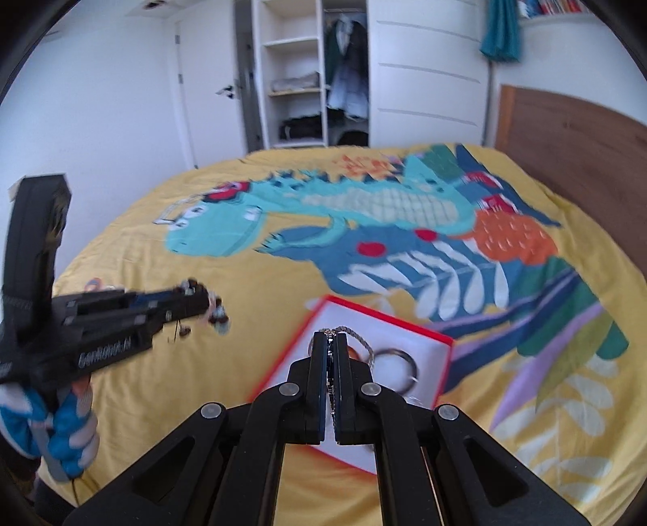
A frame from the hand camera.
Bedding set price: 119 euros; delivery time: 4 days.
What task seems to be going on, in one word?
Grasping
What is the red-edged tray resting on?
The bed
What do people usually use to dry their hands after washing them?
A towel
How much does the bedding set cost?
The bedding set costs 119 euros.
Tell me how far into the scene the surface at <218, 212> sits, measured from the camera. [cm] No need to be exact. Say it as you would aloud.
sixty-nine centimetres
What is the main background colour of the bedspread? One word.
Yellow
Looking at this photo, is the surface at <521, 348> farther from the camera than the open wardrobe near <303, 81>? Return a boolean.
false
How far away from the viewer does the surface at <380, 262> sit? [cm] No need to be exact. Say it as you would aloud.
forty-seven centimetres
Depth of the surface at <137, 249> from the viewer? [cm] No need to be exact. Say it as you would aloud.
fifty-eight centimetres
